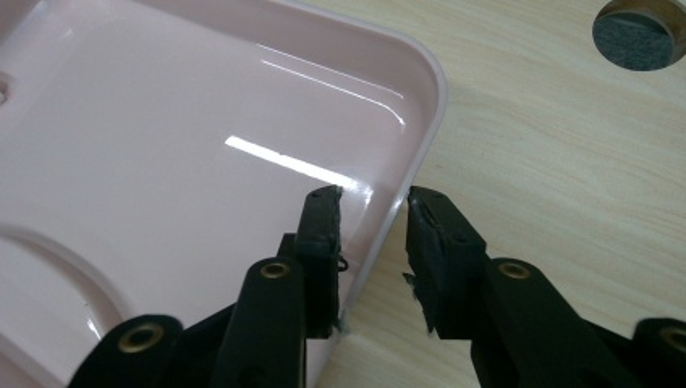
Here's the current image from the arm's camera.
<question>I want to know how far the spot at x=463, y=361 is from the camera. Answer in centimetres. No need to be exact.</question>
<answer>I'd say 19 cm.</answer>
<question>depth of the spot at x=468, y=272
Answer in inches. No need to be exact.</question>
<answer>About 3 in.</answer>
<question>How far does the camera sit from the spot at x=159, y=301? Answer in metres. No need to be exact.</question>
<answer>0.19 m from the camera.</answer>
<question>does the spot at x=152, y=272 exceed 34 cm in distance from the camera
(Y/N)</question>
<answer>N</answer>
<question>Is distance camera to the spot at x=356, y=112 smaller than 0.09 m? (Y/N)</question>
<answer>N</answer>
